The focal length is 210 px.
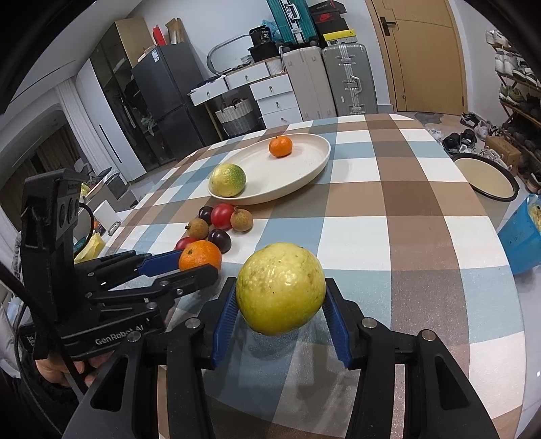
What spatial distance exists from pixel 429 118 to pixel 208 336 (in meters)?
2.532

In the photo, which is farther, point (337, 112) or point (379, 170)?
point (337, 112)

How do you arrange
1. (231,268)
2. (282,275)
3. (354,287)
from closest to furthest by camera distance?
(282,275)
(354,287)
(231,268)

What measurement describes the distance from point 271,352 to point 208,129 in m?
2.553

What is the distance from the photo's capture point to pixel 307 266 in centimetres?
10.4

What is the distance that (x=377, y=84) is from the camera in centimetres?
165.2

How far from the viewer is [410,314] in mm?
133

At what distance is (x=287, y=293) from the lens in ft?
0.312

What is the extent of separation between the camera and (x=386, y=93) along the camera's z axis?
169.4cm

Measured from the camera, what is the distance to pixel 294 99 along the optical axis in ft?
5.480

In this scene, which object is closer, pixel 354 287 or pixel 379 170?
pixel 354 287

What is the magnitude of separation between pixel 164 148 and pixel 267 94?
5.714 ft

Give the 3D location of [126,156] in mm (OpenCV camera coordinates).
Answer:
(-2668, -1328, 2676)

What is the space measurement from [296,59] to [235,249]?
1896 mm

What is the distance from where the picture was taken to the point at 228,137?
214.6 cm

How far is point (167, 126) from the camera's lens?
2048 millimetres

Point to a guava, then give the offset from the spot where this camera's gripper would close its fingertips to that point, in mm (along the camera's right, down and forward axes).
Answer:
(280,287), offset (-1, -11, -33)

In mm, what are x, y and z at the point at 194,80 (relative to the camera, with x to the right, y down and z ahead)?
(-1023, -1816, 1801)
